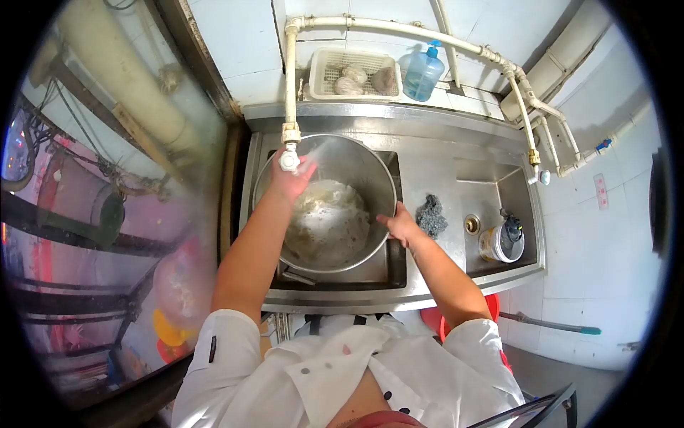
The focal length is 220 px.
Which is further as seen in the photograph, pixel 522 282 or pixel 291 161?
pixel 522 282

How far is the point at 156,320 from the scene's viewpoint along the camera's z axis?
0.93 meters

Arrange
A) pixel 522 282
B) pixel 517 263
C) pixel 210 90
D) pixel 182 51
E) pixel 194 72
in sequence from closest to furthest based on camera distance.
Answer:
1. pixel 182 51
2. pixel 194 72
3. pixel 210 90
4. pixel 522 282
5. pixel 517 263

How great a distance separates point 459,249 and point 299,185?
63.7 cm

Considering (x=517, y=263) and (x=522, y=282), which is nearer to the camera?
(x=522, y=282)

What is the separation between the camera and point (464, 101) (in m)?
0.77

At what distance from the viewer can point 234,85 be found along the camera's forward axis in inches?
23.13

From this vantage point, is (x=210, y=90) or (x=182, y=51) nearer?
(x=182, y=51)

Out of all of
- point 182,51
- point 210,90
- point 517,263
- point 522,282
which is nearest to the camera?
point 182,51

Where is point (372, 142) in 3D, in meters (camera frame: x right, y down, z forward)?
(0.146, -0.241, 0.821)

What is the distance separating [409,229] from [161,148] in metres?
0.73

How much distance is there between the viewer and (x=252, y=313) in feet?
1.08

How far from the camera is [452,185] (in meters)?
0.79

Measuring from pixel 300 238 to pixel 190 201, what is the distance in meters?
0.49

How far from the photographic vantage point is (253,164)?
0.77m

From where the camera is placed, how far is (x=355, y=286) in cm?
77.8

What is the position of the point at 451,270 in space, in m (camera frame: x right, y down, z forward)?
(0.241, 0.136, 0.389)

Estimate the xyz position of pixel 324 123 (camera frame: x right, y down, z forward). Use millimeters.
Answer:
(-39, -299, 773)

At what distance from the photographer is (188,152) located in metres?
0.56

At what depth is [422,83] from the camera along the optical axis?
683 mm

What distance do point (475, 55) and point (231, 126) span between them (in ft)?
3.44

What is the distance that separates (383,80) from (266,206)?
625mm

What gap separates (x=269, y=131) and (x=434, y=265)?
2.433 feet
